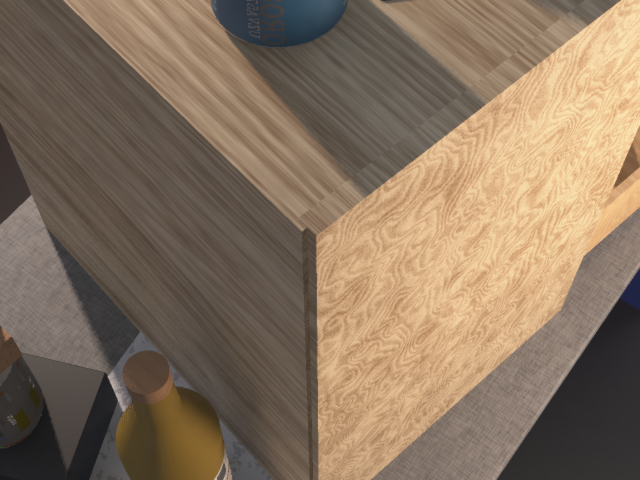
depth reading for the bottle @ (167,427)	73.3 centimeters
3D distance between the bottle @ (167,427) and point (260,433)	16.0 centimeters
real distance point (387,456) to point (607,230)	31.7 centimeters
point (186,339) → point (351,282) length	32.8 centimeters
